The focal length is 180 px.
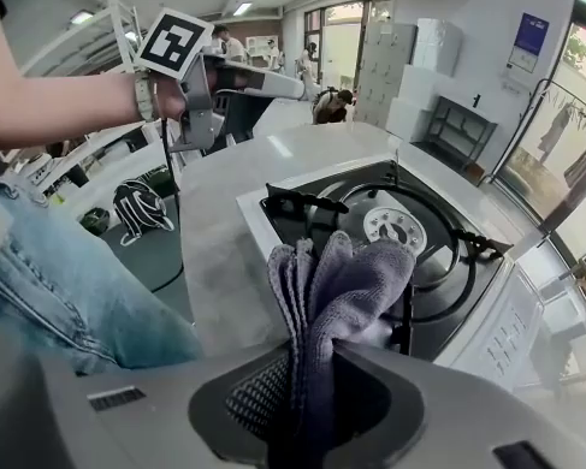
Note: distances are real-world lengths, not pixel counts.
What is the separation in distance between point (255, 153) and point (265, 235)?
35.1 cm

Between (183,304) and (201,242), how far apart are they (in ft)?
3.173

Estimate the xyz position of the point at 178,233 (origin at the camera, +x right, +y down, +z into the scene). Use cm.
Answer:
(-88.2, -1.8, 131.6)

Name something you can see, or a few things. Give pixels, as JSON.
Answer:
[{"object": "stove", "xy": [495, 334]}, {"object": "folded grey cloth", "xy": [332, 294]}]

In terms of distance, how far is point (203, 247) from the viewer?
274 millimetres

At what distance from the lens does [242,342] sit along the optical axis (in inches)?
7.29

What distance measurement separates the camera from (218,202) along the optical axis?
0.336 m

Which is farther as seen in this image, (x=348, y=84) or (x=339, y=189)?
(x=348, y=84)

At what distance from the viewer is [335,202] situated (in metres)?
0.171

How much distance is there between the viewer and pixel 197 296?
22.3 centimetres

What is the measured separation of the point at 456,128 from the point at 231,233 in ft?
9.307

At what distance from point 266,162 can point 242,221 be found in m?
0.184

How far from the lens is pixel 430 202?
0.602 ft

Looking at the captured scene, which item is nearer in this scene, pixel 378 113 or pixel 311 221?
pixel 311 221

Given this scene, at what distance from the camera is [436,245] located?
15.3cm

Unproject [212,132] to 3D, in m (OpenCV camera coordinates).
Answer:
(-0.102, -0.128, 0.210)

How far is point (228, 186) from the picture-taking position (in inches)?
14.39

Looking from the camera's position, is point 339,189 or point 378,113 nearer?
point 339,189
